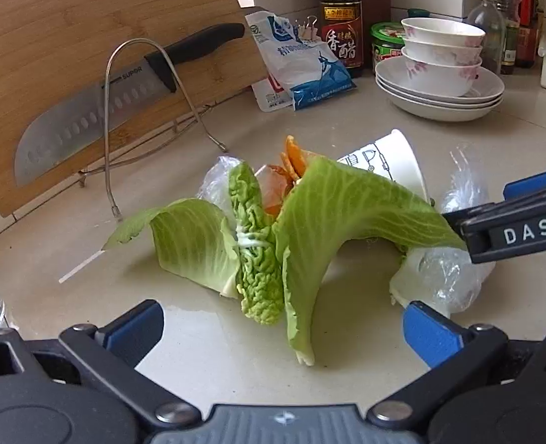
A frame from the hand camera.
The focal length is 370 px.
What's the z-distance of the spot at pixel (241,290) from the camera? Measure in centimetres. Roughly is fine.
20 cm
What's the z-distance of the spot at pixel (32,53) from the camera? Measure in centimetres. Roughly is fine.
26 cm
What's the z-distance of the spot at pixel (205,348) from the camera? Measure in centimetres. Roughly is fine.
22 cm
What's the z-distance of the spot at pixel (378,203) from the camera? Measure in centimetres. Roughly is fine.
19 cm
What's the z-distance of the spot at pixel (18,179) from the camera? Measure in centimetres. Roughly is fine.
27 cm
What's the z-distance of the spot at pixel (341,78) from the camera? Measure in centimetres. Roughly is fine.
50 cm
